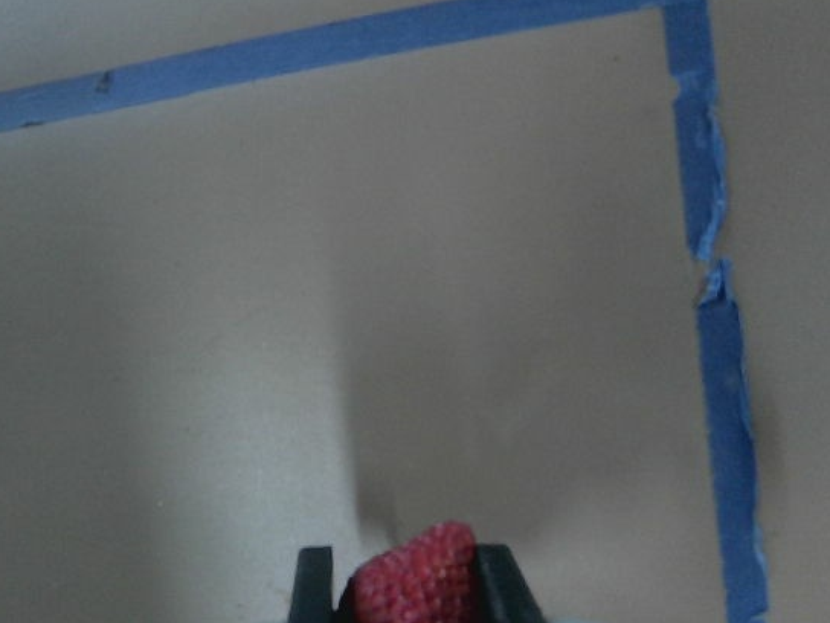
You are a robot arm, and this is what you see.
Q: I need the distance from the fingertips to the strawberry @ <417, 611>.
A: approx. 1.1 in
